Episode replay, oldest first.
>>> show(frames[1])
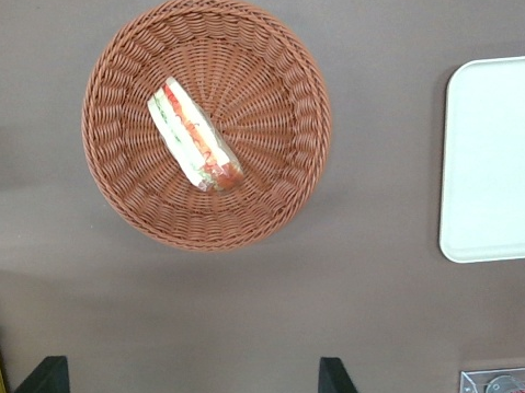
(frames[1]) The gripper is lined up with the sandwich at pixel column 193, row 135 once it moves 25 mm to the left and 102 mm up.
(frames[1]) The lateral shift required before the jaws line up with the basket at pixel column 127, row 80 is 110 mm to the left.
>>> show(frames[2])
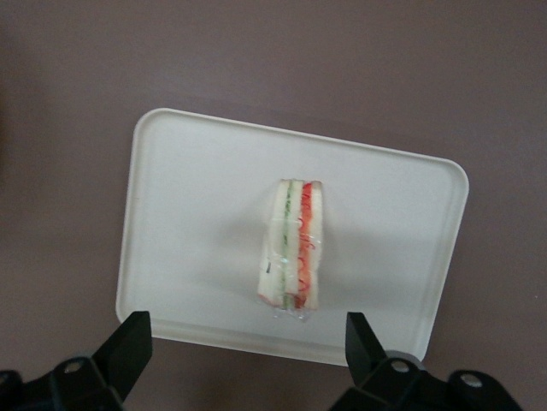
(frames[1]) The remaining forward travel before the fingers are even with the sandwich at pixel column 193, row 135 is 322 mm.
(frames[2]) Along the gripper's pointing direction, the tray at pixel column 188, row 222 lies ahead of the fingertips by 221 mm.
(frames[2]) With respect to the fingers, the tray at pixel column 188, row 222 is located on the left.
